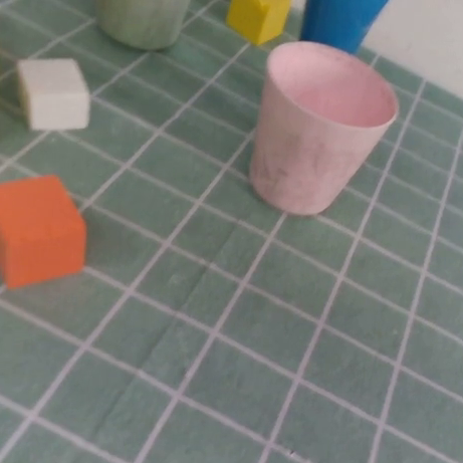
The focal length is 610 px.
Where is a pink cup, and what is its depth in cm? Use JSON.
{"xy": [321, 127], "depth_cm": 32.1}
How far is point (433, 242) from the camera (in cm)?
42.4
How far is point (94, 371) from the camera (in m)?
0.28
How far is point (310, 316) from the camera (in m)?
0.34
